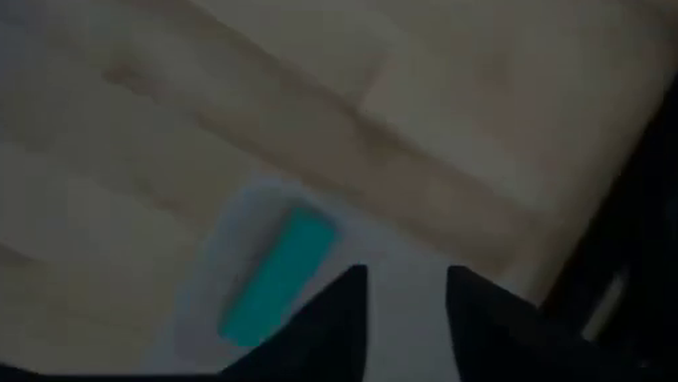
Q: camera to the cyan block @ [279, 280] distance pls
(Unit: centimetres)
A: 22.7
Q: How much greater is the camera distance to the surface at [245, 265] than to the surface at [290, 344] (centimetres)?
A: 16.6
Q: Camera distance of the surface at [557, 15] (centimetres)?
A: 22.6
